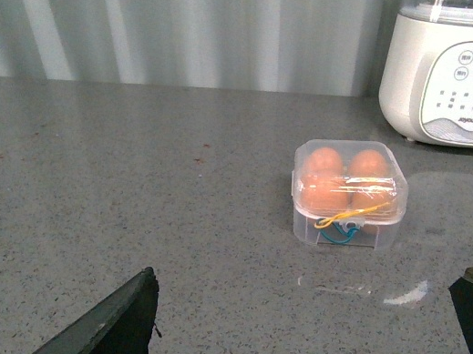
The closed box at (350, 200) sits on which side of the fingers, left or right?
Right
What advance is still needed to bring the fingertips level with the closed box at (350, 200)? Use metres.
0.191 m
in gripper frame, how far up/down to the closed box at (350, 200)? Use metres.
Down 0.082 m
